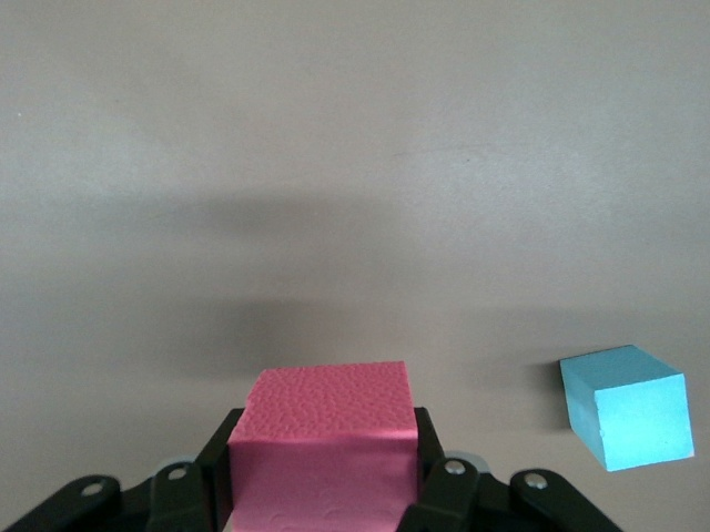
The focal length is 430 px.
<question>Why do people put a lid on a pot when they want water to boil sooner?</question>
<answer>The lid traps heat and steam, so the water warms up faster.</answer>
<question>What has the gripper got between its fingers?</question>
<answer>A pink block.</answer>
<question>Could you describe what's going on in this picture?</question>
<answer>A black gripper at the bottom edge has a pink block between its fingers, above a smooth, plain grey surface. A light blue block sits off to the right, and soft shadows fall across the surface.</answer>
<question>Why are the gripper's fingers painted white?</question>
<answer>They aren't white; they're black.</answer>
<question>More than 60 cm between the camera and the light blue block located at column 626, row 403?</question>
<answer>nope</answer>
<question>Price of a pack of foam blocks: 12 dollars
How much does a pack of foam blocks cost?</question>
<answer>A pack of foam blocks costs 12 dollars.</answer>
